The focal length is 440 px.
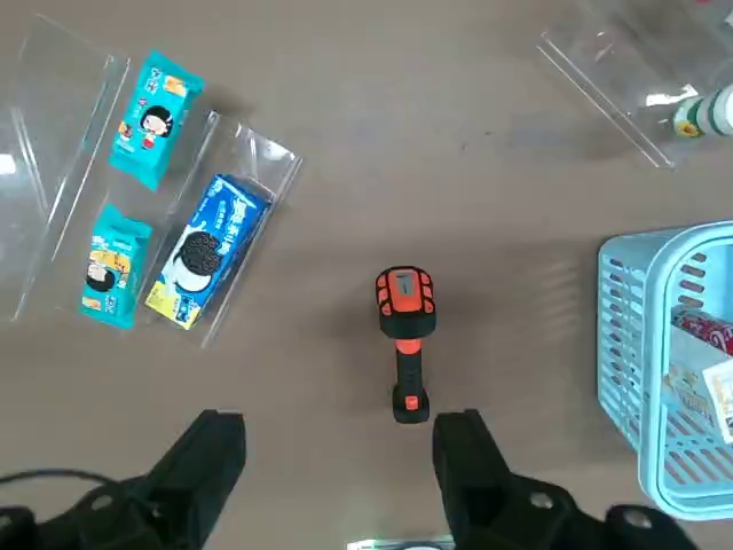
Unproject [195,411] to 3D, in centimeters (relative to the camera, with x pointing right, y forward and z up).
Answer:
(-25.7, 64.8, -19.4)

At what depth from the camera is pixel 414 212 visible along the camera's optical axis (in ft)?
1.897

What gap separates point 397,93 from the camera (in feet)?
1.782

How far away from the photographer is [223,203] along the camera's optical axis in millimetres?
491

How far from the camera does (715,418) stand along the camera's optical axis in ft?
1.573

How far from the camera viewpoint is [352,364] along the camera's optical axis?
2.067 feet

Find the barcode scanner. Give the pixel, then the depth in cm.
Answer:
(402, 332), 52.2 cm

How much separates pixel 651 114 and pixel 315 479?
0.685 metres

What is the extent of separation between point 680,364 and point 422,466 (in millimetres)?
375

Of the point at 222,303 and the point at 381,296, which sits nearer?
the point at 381,296

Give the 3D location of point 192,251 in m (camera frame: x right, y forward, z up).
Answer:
(-0.201, 0.502, 0.032)

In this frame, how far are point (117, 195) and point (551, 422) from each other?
0.682 meters

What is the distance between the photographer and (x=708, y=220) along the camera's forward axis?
1.906 feet

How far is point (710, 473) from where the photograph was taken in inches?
20.48

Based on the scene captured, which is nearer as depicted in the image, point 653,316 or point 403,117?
point 653,316

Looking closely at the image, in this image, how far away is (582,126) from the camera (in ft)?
1.814

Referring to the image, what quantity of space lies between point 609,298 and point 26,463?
2.862 feet

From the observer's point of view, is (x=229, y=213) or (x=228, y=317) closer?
(x=229, y=213)
